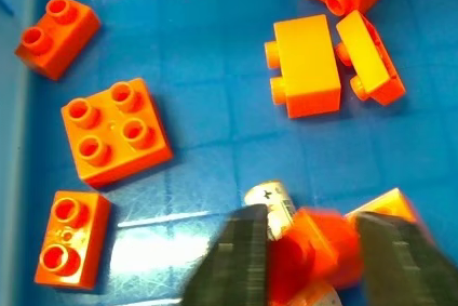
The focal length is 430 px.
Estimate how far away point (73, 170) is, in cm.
15.6
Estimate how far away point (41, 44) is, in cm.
15.7
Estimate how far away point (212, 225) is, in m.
0.15
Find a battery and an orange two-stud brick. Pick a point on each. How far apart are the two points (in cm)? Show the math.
Battery: pixel (270, 191), depth ≈ 14.4 cm
Orange two-stud brick: pixel (78, 221), depth ≈ 13.8 cm
Gap across the image ≈ 6.3 cm
Depth gap = 14.4 − 13.8 = 0.6 cm
Total distance = √(gap across the image² + depth gap²) = √(6.3² + 0.6²) = 6.3 cm
